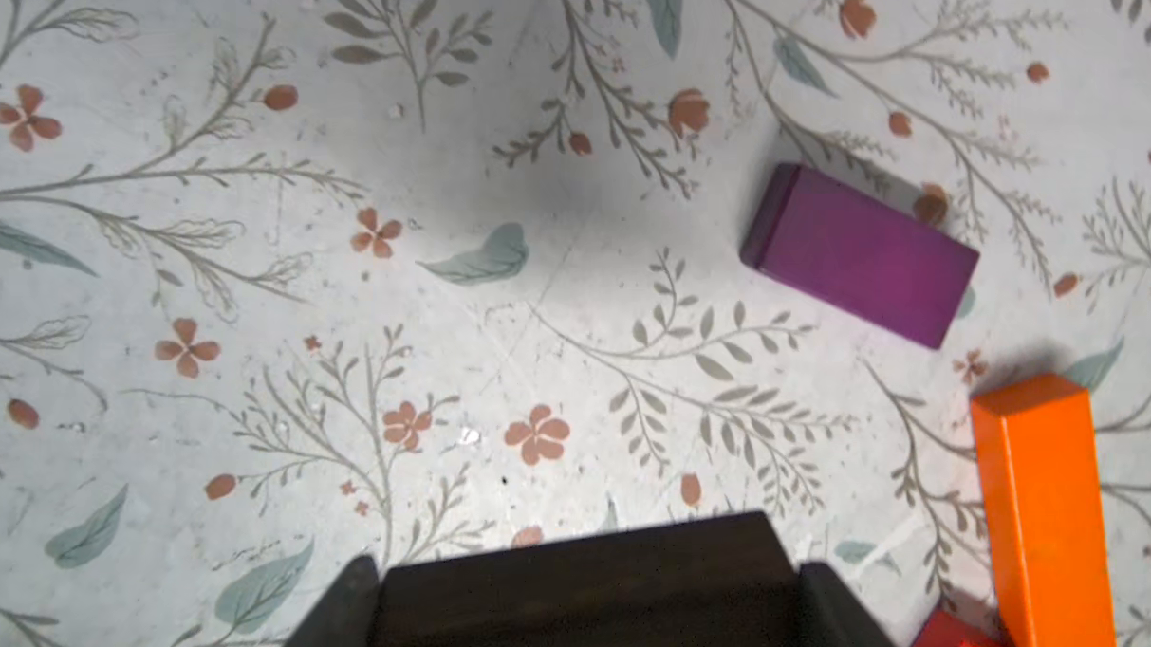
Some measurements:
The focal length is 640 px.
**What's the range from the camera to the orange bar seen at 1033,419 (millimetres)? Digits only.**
184

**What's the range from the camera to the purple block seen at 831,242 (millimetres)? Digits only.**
169

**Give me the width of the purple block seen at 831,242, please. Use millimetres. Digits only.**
28

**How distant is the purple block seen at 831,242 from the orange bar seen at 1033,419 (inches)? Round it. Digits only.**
3

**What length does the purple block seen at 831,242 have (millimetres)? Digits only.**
61

